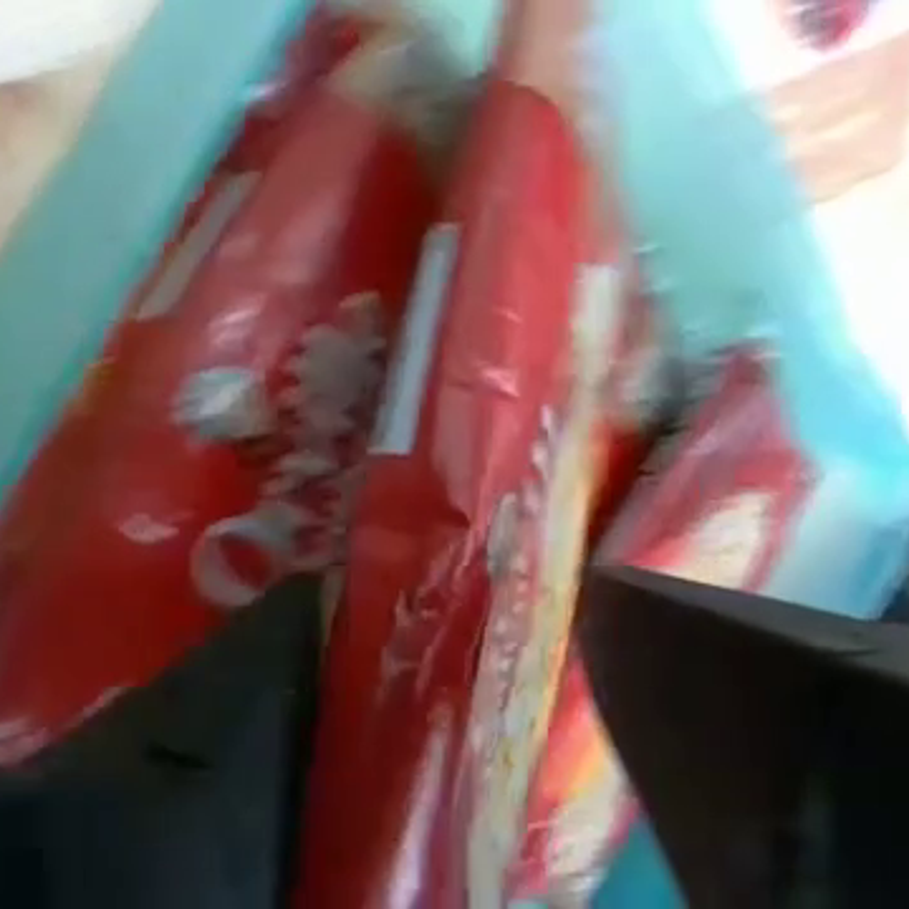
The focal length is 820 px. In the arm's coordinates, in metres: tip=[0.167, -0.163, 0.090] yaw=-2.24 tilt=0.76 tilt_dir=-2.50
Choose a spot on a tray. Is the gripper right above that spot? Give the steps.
Tray: pixel (13, 430)
Where the gripper would land: (316, 518)
Error right in the picture ~ -0.029 m
Error up in the picture ~ 0.010 m
Picture right, in the arm's axes = (cos(yaw), sin(yaw)) = (cos(-2.24), sin(-2.24)) = (-0.620, -0.784)
Picture up, in the arm's axes = (-sin(yaw), cos(yaw)) = (0.784, -0.620)
Move = error right * picture right + error up * picture up = -0.029 * (-0.620, -0.784) + 0.010 * (0.784, -0.620) = (0.026, 0.017) m
New position = tip + move = (0.167, -0.163) + (0.026, 0.017) = (0.193, -0.146) m
Length of the move = sqrt(0.026**2 + 0.017**2) = 0.031 m
Lined up (within 0.02 m)? 0.031 >= 0.02, so no
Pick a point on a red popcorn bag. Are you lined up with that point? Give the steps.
Red popcorn bag: pixel (443, 508)
Where the gripper would land: (316, 518)
Error right in the picture ~ -0.011 m (measured parallel to the ground, though from here the point appears right of the landing spot)
Error up in the picture ~ 0.024 m
Picture right, in the arm's axes = (cos(yaw), sin(yaw)) = (cos(-2.24), sin(-2.24)) = (-0.620, -0.784)
Picture up, in the arm's axes = (-sin(yaw), cos(yaw)) = (0.784, -0.620)
Move = error right * picture right + error up * picture up = -0.011 * (-0.620, -0.784) + 0.024 * (0.784, -0.620) = (0.026, -0.006) m
New position = tip + move = (0.167, -0.163) + (0.026, -0.006) = (0.193, -0.169) m
Length of the move = sqrt(0.026**2 + (-0.006)**2) = 0.027 m
Lined up (within 0.02 m)? 0.027 >= 0.02, so no
